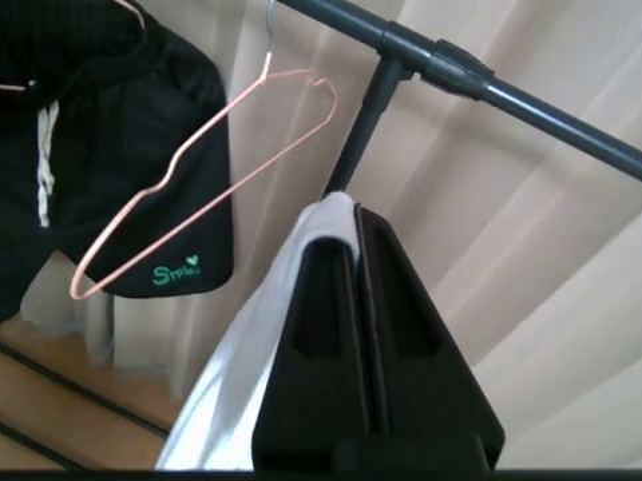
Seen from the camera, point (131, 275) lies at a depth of 76.6 centimeters.
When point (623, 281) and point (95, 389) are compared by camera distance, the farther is point (95, 389).
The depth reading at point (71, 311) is 125.2 centimeters.
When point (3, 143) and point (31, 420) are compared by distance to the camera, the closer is point (3, 143).
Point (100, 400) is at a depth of 119.3 centimeters.
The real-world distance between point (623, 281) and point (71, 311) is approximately 132.4 centimeters.
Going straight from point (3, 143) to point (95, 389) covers 93.2 centimeters.
